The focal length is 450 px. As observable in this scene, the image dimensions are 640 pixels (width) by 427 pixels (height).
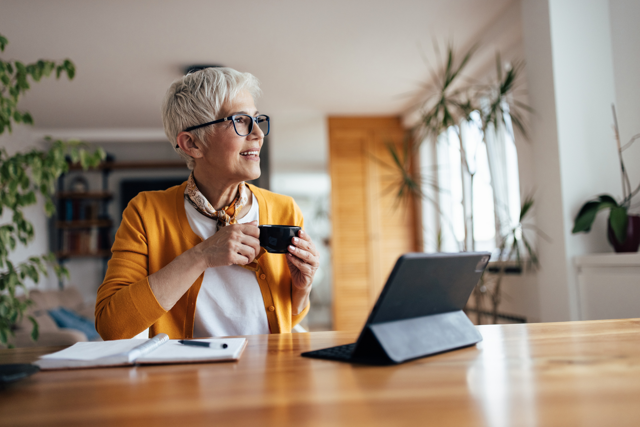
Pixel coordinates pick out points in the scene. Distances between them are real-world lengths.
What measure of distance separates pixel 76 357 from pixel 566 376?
716 millimetres

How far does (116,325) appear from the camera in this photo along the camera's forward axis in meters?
1.04

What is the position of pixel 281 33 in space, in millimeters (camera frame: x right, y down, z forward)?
(-307, -1430, 3566)

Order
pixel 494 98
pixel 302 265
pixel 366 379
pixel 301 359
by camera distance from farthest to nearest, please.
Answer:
1. pixel 494 98
2. pixel 302 265
3. pixel 301 359
4. pixel 366 379

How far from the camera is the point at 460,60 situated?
4195mm

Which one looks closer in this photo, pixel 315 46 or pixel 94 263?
pixel 315 46

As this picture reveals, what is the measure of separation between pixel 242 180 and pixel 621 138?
90.1 inches

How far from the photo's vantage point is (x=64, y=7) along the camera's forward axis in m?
3.06

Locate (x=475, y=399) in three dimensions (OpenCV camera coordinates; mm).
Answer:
(172, 206, 497)

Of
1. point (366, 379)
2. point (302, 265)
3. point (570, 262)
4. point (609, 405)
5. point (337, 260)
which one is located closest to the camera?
point (609, 405)

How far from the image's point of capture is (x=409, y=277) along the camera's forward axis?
2.18 ft

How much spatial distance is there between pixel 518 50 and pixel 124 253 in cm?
343

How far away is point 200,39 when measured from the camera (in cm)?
360

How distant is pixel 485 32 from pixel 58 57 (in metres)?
3.59

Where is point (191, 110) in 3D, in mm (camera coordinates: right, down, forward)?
(-389, -310, 1351)

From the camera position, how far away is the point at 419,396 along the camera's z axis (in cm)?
51

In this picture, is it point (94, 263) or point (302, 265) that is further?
point (94, 263)

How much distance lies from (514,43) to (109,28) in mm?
3122

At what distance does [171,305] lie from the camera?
105 centimetres

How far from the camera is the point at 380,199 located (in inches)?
225

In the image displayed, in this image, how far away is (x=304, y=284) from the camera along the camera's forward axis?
1.27 metres

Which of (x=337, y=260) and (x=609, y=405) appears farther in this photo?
(x=337, y=260)

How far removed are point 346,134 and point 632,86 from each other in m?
3.56
